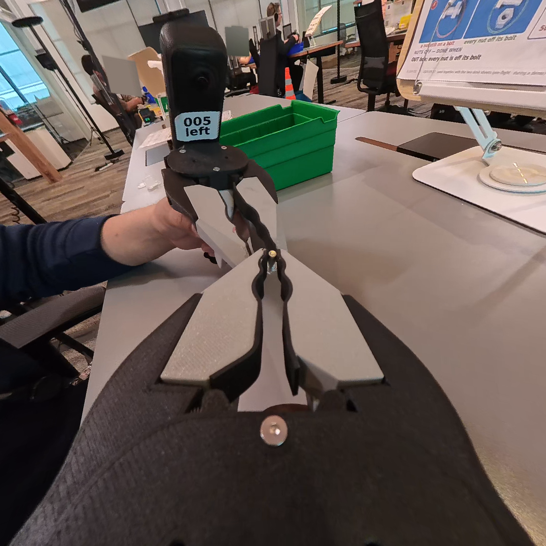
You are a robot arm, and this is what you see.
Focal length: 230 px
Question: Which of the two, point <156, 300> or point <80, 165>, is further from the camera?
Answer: point <80, 165>

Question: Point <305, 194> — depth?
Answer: 41.9 centimetres

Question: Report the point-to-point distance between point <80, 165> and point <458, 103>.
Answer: 617.3 centimetres

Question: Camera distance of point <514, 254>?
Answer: 24.0 centimetres

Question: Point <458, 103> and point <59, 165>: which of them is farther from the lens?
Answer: point <59, 165>

